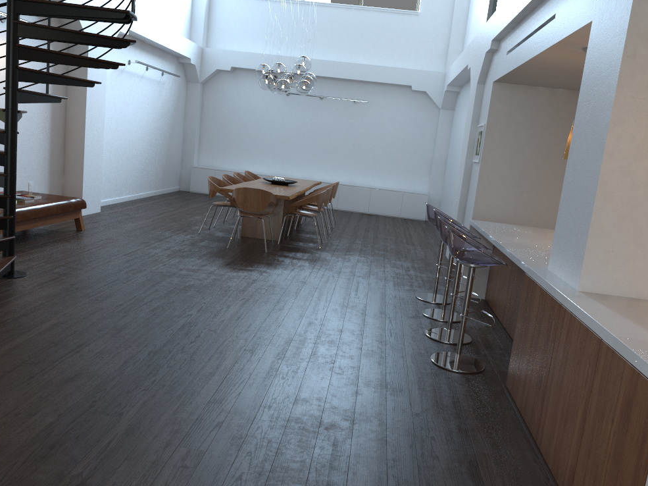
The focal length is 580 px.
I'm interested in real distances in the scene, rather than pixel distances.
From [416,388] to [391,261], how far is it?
14.2 ft

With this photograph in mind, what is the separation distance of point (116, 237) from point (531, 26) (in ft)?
18.0

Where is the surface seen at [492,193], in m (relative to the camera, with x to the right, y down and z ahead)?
(2.20, -0.65, 7.59)

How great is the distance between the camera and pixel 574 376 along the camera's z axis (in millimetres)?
2786

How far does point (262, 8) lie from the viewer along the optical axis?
44.3 feet

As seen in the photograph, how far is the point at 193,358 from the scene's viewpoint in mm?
3900

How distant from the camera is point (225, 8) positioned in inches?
535

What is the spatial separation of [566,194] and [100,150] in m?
7.66

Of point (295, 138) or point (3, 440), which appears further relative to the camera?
point (295, 138)

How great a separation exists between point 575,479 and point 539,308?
1.11 metres

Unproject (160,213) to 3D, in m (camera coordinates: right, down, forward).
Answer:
(-2.81, -0.50, 10.06)

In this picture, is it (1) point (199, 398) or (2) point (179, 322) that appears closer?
(1) point (199, 398)

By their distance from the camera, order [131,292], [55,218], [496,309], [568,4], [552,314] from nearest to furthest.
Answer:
[552,314] < [568,4] < [131,292] < [496,309] < [55,218]

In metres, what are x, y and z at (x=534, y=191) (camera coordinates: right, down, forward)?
(2.72, -0.67, 7.53)

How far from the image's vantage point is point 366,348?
176 inches

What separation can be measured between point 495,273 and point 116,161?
24.0ft

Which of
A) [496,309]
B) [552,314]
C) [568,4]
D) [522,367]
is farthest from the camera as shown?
[496,309]

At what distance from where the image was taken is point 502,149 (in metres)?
7.49

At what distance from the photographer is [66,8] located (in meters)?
4.96

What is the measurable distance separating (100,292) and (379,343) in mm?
2501

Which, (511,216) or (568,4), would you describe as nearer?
(568,4)

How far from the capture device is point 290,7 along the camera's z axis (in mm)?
13439

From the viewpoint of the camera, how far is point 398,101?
13524mm
